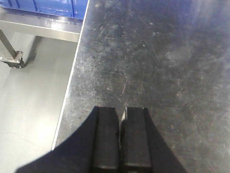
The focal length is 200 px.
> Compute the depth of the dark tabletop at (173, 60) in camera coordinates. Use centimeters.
27.1
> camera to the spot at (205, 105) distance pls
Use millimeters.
251
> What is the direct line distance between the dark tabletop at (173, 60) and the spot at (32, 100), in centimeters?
94.0
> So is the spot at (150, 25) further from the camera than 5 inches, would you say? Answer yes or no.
Yes
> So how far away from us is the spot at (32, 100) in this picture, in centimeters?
106.0
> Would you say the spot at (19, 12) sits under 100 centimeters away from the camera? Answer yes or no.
Yes
